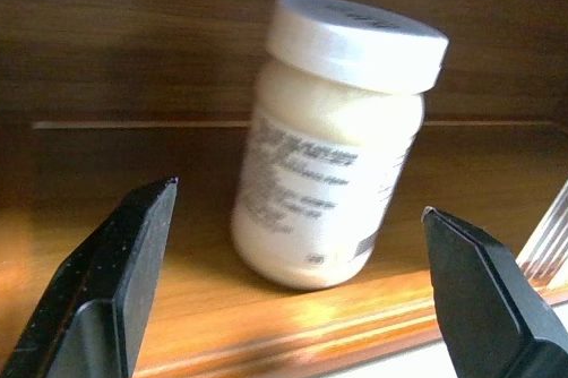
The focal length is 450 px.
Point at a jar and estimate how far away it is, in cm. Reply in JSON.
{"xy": [351, 68], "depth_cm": 12.4}
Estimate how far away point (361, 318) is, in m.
0.156
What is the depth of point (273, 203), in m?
0.147
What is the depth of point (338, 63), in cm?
12.4
